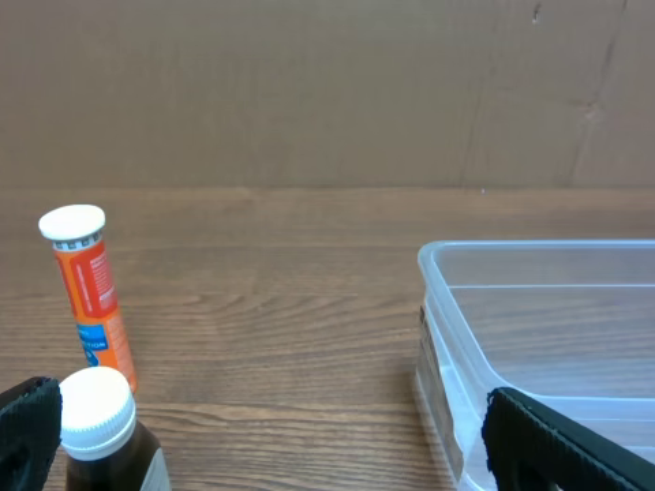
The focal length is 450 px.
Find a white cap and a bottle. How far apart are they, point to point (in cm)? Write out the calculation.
White cap: at (98, 413), depth ≈ 16.2 cm
Bottle: at (111, 445), depth ≈ 16.4 cm
Offset across the image ≈ 1.3 cm
Depth offset = 16.4 − 16.2 = 0.2 cm
Distance = √(offset across the image² + depth offset²) = √(1.3² + 0.2²) = 1.3 cm
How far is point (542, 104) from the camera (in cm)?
55.5
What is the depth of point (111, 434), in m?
0.16
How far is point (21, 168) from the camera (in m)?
0.62
